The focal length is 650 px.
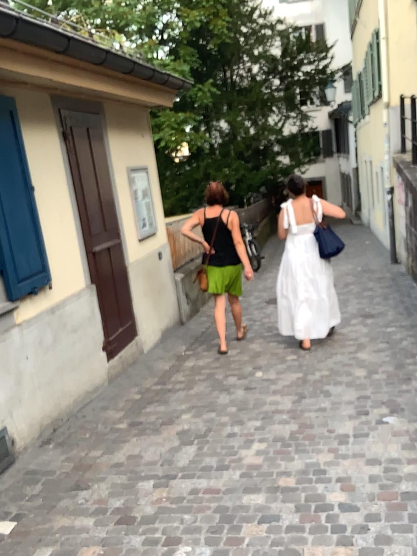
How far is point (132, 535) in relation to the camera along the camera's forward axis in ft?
9.75

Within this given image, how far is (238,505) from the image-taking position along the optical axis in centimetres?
315

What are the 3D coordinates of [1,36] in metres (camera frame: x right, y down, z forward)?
(-1.13, -1.32, 3.76)

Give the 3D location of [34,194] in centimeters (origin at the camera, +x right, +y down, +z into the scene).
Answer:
(-120, -57, 464)

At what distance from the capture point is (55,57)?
4.45 meters

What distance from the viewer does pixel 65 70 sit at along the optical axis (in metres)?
4.62

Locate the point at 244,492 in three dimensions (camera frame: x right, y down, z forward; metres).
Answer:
(0.18, 1.10, 3.28)

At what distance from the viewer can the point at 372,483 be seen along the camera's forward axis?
3179 millimetres

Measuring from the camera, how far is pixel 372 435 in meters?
3.83

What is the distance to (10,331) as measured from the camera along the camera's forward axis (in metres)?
4.11

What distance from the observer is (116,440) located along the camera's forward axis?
14.0 feet

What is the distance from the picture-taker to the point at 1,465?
382 cm
